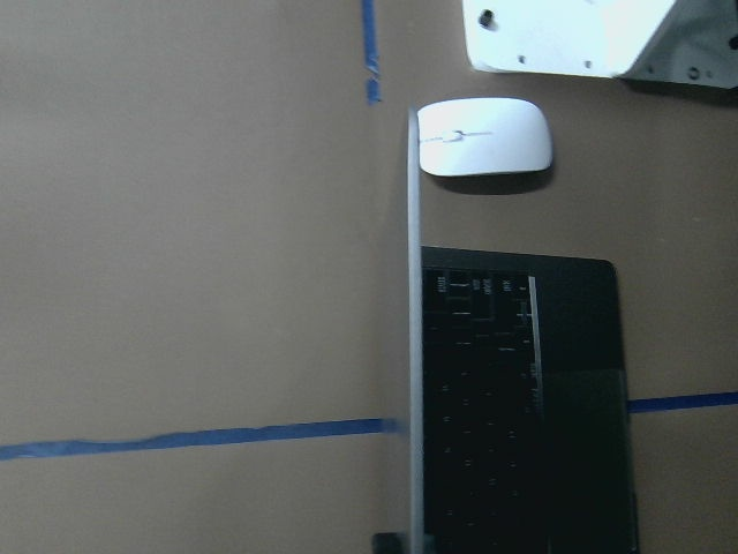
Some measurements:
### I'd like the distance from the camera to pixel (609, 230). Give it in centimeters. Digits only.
43.2

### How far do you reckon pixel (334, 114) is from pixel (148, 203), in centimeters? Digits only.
14.8

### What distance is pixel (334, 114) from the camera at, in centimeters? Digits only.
40.0

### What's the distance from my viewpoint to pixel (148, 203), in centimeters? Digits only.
36.6

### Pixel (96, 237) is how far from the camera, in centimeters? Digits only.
35.6

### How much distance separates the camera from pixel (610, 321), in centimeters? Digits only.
41.0

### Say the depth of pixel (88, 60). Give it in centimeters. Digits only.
36.9

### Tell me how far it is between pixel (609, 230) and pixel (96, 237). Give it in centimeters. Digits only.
38.2

